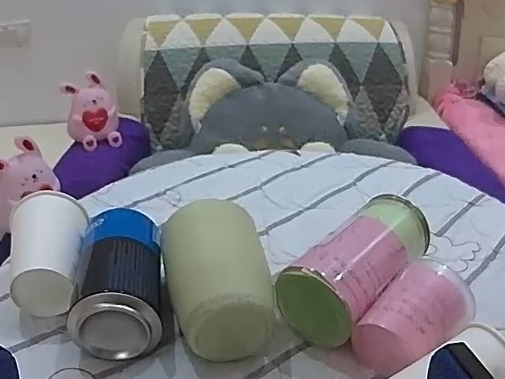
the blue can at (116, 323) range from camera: 0.31 m
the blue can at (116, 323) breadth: 0.06 m
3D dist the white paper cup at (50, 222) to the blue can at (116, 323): 0.11 m
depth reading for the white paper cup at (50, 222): 0.37 m
